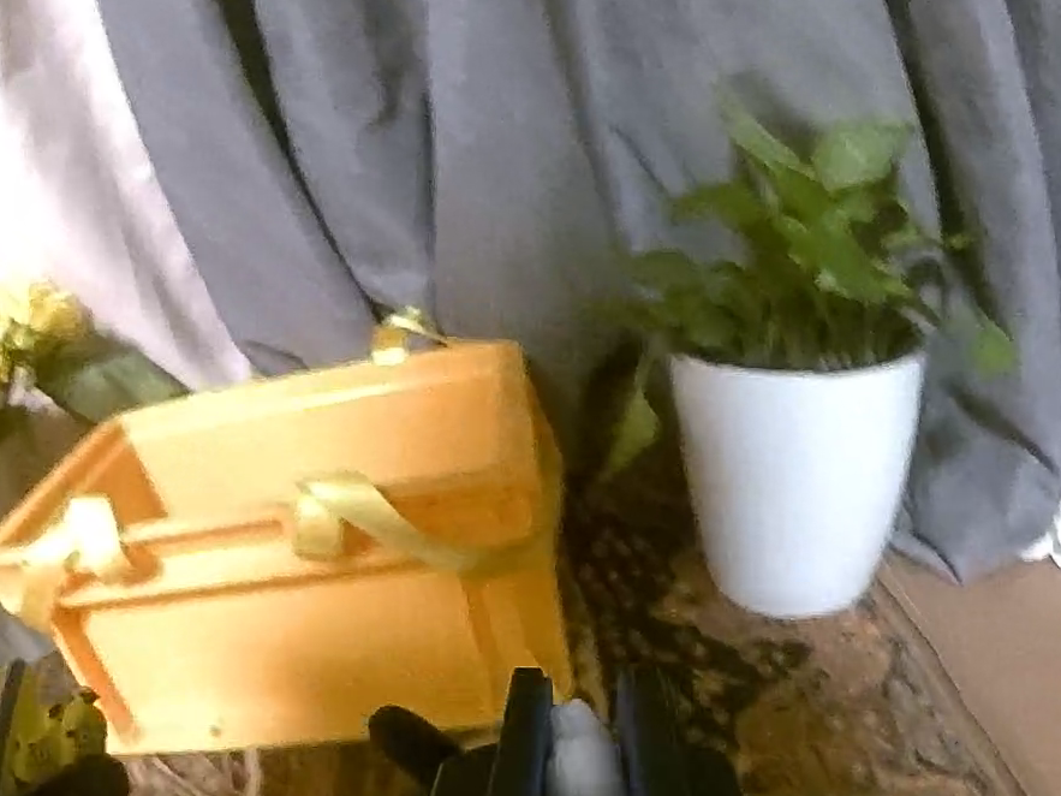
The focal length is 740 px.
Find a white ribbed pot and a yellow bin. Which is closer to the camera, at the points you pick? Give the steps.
White ribbed pot: pixel (796, 461), depth ~ 35.7 cm
Yellow bin: pixel (274, 558), depth ~ 29.9 cm
Compare the depths: 29.9 < 35.7
Answer: yellow bin
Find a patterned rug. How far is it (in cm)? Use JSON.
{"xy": [842, 726], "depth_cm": 33.7}
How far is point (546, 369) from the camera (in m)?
0.492
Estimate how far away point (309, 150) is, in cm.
42.5
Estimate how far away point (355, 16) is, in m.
0.390
